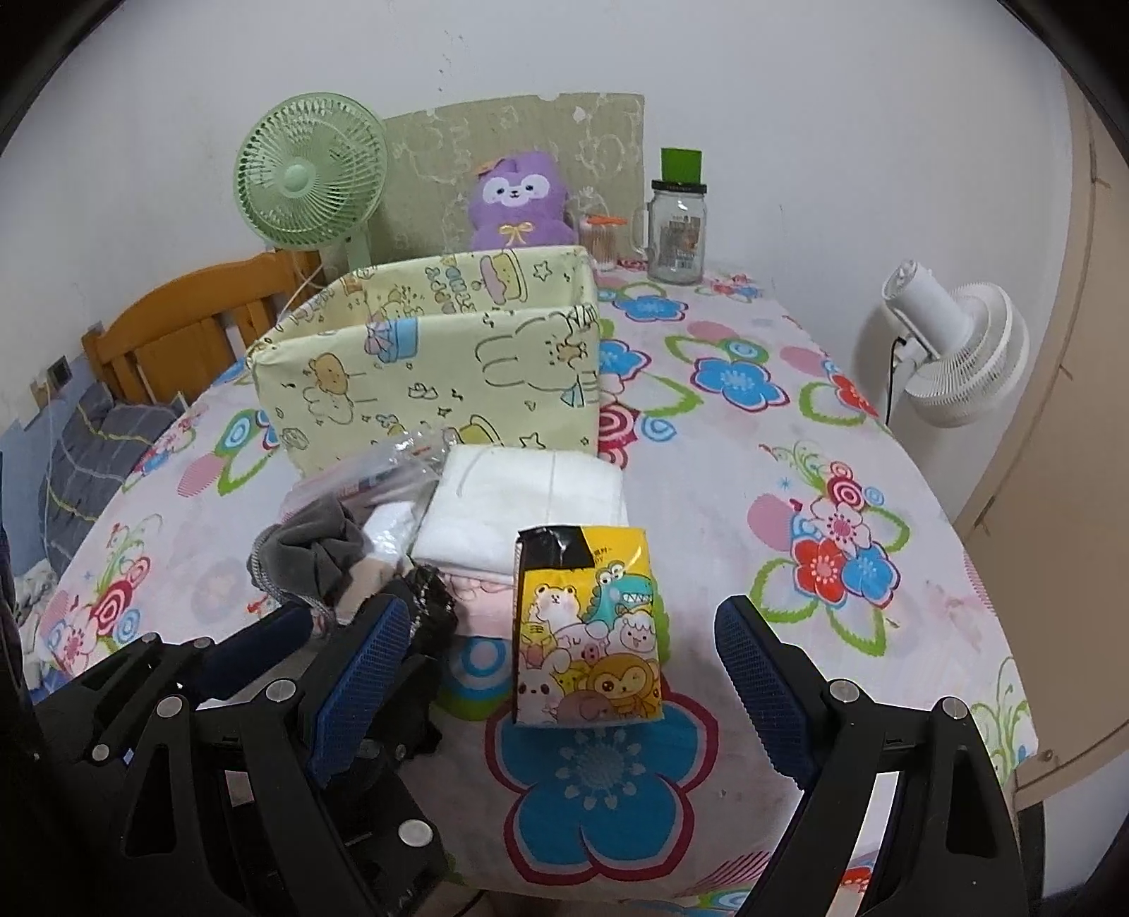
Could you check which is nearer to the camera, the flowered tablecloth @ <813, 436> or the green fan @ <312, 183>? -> flowered tablecloth
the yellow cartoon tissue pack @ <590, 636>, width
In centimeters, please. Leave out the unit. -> 4.9
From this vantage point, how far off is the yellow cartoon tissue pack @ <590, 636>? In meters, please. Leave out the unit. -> 0.141
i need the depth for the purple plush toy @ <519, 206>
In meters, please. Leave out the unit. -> 0.482
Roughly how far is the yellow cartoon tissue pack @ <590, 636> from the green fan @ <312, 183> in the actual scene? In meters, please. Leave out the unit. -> 0.540
